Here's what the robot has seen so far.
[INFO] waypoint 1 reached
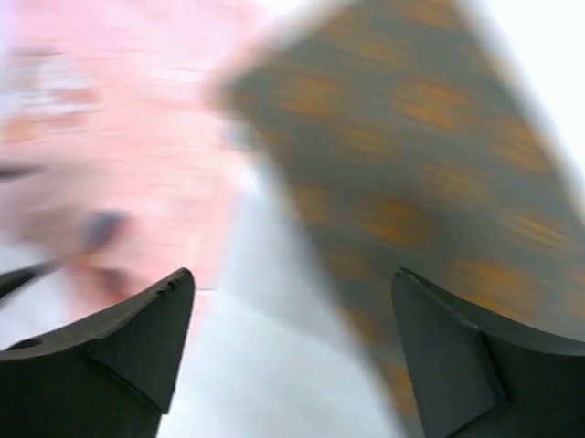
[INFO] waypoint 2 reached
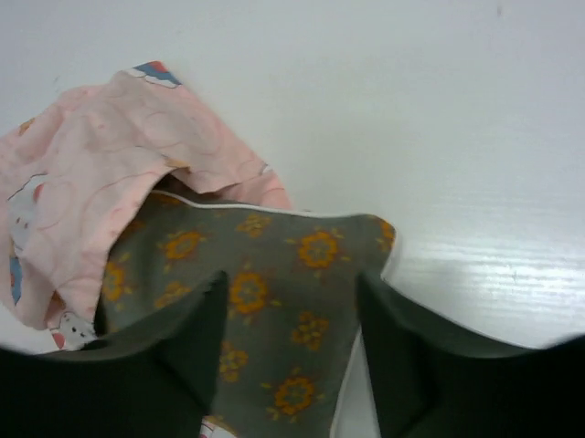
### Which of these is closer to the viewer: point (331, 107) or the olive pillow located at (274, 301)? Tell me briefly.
The olive pillow located at (274, 301) sits closer.

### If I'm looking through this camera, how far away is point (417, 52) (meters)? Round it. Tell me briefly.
Depth: 0.27 metres.

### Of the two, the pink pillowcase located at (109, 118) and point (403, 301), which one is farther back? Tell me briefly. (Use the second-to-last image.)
My answer is the pink pillowcase located at (109, 118).

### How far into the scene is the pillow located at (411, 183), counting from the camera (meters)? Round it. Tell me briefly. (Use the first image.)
About 0.24 metres.

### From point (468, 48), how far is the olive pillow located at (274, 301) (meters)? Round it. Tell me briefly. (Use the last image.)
My estimate is 0.22 metres.

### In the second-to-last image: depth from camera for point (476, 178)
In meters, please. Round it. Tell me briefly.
0.23 metres, roughly.

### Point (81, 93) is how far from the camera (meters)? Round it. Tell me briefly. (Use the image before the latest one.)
Close to 0.37 metres.

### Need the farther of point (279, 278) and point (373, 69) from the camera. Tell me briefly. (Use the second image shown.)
The farther one is point (373, 69).

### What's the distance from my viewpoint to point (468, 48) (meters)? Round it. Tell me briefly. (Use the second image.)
Close to 0.25 metres.

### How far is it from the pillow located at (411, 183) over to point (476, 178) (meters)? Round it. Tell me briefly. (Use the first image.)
That's roughly 0.04 metres.

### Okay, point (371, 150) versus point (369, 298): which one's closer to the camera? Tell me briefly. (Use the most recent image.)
The nearer one is point (369, 298).

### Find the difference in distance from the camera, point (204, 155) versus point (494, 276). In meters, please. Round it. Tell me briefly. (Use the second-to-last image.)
Estimated 0.09 metres.

